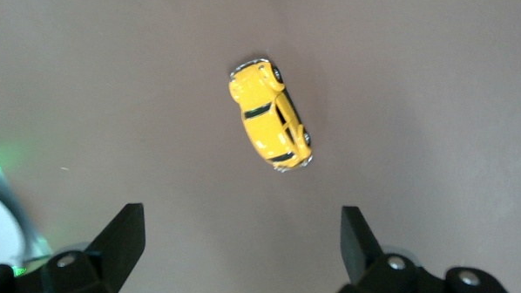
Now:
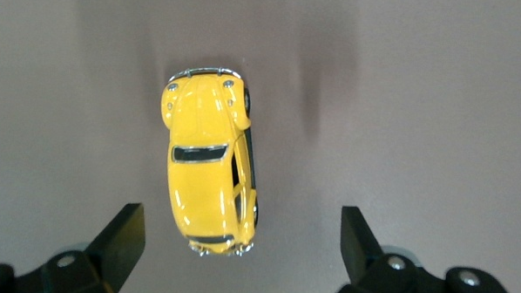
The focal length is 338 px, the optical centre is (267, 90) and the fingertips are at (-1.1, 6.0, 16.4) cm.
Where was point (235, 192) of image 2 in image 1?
[284, 127]
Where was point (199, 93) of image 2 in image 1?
[248, 78]
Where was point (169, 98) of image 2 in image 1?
[233, 87]
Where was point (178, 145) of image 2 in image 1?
[245, 110]
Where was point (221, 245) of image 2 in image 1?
[290, 160]
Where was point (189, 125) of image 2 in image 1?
[248, 97]
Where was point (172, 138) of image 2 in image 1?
[241, 107]
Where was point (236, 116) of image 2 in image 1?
[273, 84]
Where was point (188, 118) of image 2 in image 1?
[246, 94]
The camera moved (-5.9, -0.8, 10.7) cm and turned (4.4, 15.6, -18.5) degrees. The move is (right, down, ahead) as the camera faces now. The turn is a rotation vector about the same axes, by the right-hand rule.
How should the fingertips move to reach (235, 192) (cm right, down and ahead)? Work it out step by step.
In image 1: (284, 127)
Lens distortion: small
Corrected for the turn = (284, 127) rotated by (-4.4, -15.6, 18.5) degrees = (174, 143)
Disparity in x = 174 - 235 = -61 px
Pixels from centre = 174 - 267 = -93 px
Depth = (focal length * move right - pixels from centre * move ahead) / disparity = (338 * (-5.9) - (-93) * 10.7) / (-61) = (-1994.2 - (-995.1)) / (-61) = -999.1 / (-61) = 16.4 cm
Right of the camera = (x - centre x) * depth / focal length = (235 - 267) * 16.4 / 338 = -1.6 cm
Down from the camera = (y - centre y) * depth / focal length = (192 - 90) * 16.4 / 338 = 4.9 cm
Offset = (right, down, depth) - fingertips = (-1.6, 4.9, 16.4) - (-1.1, 6.0, 16.4) = (-0.5, -1.1, 0.0) cm
Would the fingertips close on that exact spot? maybe
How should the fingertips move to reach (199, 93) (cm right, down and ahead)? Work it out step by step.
In image 1: (248, 78)
Lens distortion: small
Corrected for the turn = (248, 78) rotated by (-4.4, -15.6, 18.5) degrees = (154, 83)
Disparity in x = 154 - 199 = -45 px
Pixels from centre = 154 - 267 = -113 px
Depth = (focal length * move right - pixels from centre * move ahead) / disparity = (338 * (-5.9) - (-113) * 10.7) / (-45) = (-1994.2 - (-1209.1)) / (-45) = -785.1 / (-45) = 17.4 cm
Right of the camera = (x - centre x) * depth / focal length = (199 - 267) * 17.4 / 338 = -3.5 cm
Down from the camera = (y - centre y) * depth / focal length = (93 - 90) * 17.4 / 338 = 0.2 cm
Offset = (right, down, depth) - fingertips = (-3.5, 0.2, 17.4) - (-1.1, 6.0, 16.4) = (-2.4, -5.8, 1.0) cm
Would the fingertips close on that exact spot? no
